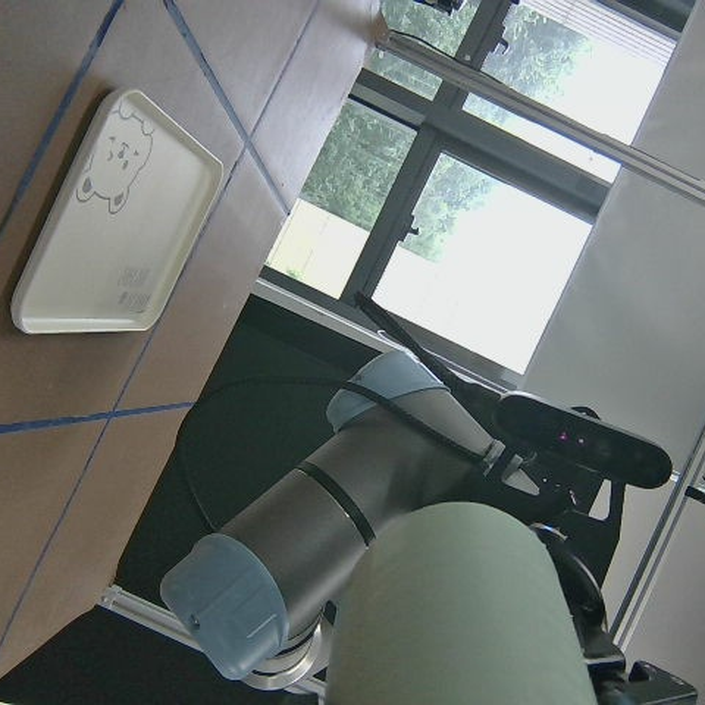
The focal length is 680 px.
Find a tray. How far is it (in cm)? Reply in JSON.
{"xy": [135, 199], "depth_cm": 66.9}
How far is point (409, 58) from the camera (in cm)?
130.5
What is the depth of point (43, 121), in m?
0.482
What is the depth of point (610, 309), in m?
2.480
